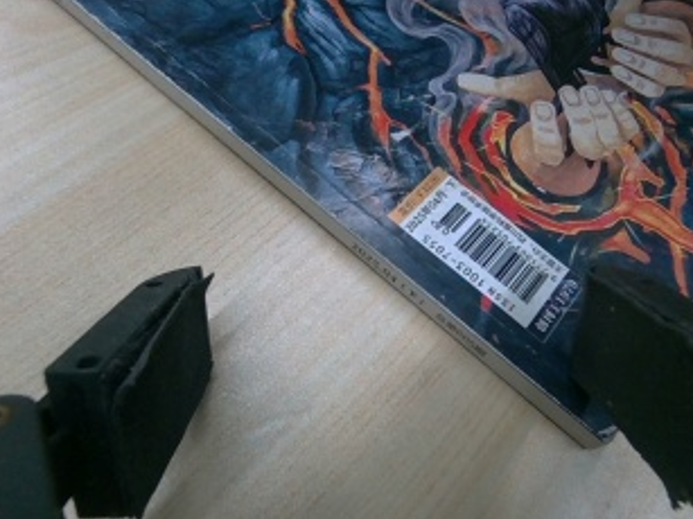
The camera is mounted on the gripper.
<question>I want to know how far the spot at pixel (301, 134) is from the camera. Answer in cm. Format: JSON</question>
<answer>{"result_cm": 12}</answer>
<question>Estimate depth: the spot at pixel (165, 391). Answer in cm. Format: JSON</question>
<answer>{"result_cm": 7}</answer>
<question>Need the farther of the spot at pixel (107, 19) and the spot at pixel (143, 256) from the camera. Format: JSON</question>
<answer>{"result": "spot at pixel (107, 19)"}</answer>
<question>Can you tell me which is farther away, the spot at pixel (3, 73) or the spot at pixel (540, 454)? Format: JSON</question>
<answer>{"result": "spot at pixel (3, 73)"}</answer>
